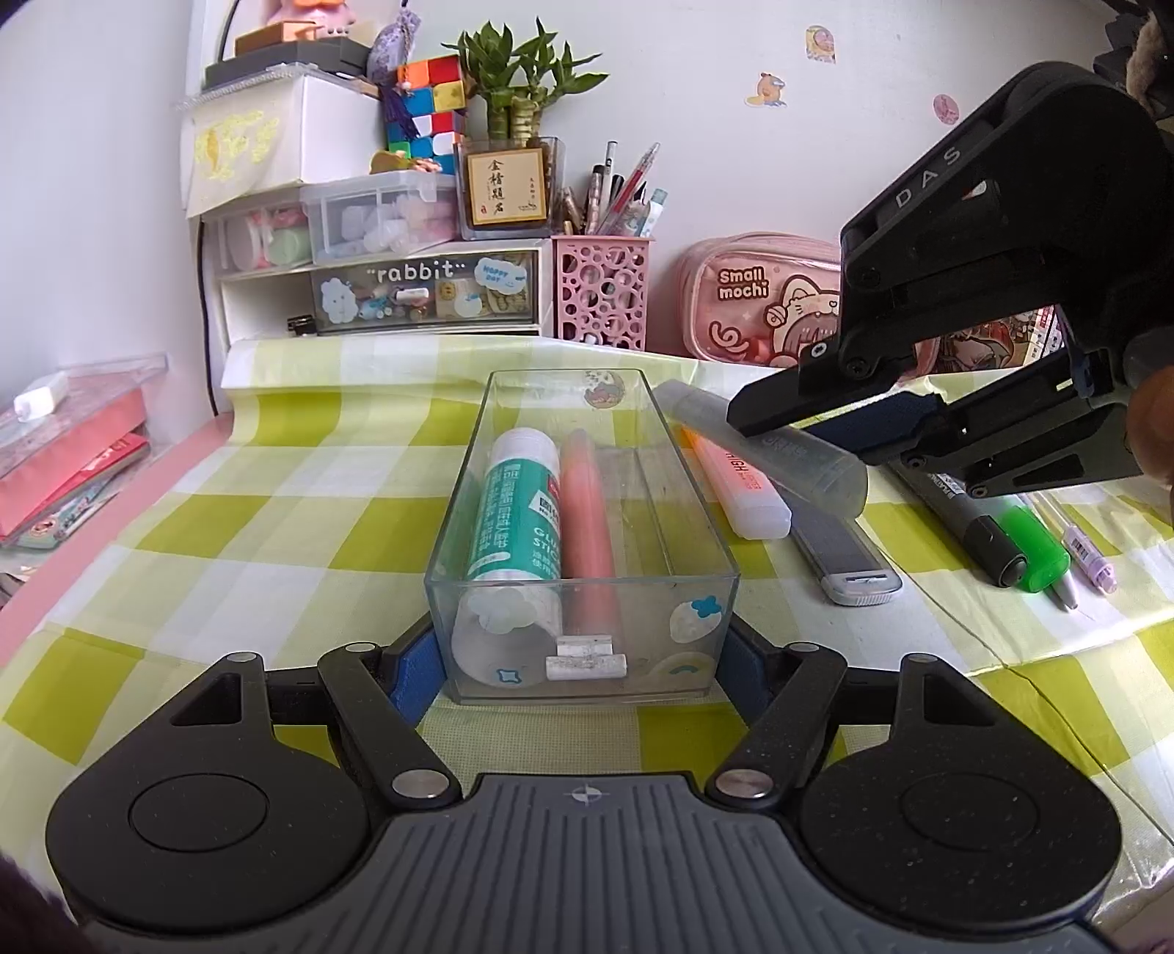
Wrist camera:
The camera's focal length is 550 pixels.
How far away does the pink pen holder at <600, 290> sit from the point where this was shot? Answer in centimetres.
38.7 centimetres
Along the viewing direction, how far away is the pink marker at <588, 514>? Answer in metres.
0.196 metres
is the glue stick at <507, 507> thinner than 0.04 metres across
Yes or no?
yes
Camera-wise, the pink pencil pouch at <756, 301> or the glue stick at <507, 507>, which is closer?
the glue stick
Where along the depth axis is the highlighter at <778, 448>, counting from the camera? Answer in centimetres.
14.6 centimetres
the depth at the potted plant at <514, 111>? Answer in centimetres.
32.8 centimetres
